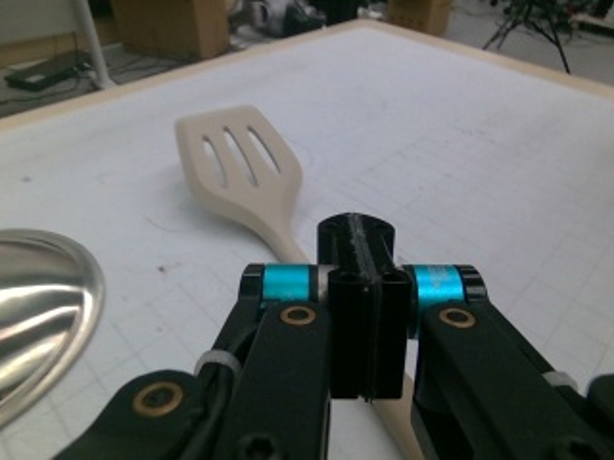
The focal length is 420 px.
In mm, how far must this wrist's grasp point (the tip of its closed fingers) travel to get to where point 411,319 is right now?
41

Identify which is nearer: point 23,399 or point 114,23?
point 23,399

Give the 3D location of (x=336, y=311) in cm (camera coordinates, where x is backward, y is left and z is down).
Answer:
(-7.2, -0.5, 1.4)

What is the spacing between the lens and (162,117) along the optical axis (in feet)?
1.29

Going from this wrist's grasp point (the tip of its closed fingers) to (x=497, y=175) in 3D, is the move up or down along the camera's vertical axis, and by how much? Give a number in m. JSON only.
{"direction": "up", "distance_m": 0.052}

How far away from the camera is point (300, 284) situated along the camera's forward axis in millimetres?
74

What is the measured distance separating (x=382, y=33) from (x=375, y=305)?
63.3cm

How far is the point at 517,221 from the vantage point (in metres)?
0.29

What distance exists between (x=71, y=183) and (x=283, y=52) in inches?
12.94

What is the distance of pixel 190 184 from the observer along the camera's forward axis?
27.3 centimetres

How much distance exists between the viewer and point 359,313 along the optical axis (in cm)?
7.1

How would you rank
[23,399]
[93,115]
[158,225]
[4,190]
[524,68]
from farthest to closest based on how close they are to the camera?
[524,68] > [93,115] > [4,190] > [158,225] > [23,399]

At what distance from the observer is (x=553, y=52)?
260.0cm

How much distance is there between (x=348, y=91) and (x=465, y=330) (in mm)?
423

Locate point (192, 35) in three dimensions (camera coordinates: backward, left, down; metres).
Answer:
(-2.144, 0.588, -1.004)

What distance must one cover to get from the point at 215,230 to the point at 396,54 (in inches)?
15.58

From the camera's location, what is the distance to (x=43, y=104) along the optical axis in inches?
70.60

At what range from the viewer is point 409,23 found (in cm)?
261.7

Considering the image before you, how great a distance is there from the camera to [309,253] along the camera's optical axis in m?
0.26

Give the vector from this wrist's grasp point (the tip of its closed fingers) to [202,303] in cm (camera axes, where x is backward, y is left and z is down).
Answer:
(-11.7, 6.8, 3.3)

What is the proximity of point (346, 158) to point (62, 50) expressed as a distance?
2.38m

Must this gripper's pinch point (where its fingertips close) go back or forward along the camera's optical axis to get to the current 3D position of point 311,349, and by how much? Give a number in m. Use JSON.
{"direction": "back", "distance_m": 0.055}

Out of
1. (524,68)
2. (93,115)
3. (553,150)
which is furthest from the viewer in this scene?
(524,68)

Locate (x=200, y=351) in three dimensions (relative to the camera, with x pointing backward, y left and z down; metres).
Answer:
(-0.208, 0.053, 0.061)

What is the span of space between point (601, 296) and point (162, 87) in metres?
0.43

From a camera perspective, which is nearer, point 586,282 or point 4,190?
point 586,282
